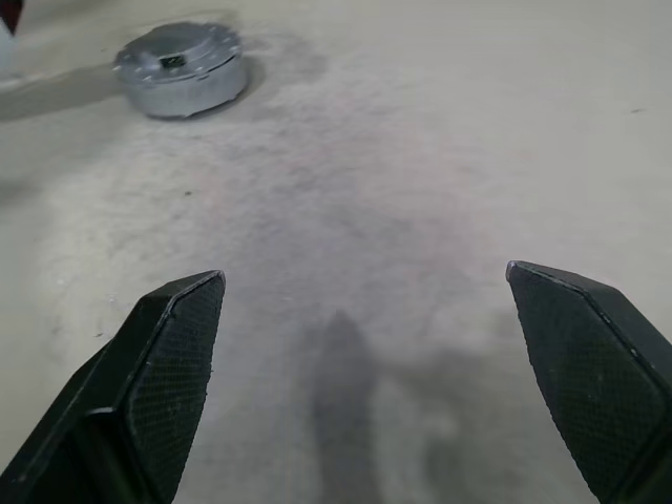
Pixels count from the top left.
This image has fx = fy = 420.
(1) Which is more close to camera, the motor housing @ (182, 69) or the spot at pixel (605, 352)?
Solution: spot at pixel (605, 352)
(2) Give the depth of the spot at pixel (585, 330) relative to the camera. Answer in m.
Solution: 0.072
(3) Say which is more distant from the camera: the spot at pixel (161, 468) or the spot at pixel (259, 207).
Solution: spot at pixel (259, 207)
(4) Quick check: how far is the motor housing @ (182, 69) from the spot at pixel (370, 373) (m)?
Solution: 0.227
(5) When you look at this picture and think about how far things are from the camera, which would you say is nearer, the spot at pixel (370, 373) or the spot at pixel (376, 156)?
Solution: spot at pixel (370, 373)
(6) The spot at pixel (259, 207) and the spot at pixel (605, 352): distance (m)?
Solution: 0.180
(7) Give me the range from the camera to the spot at pixel (333, 59). Answer in m.
Solution: 0.324
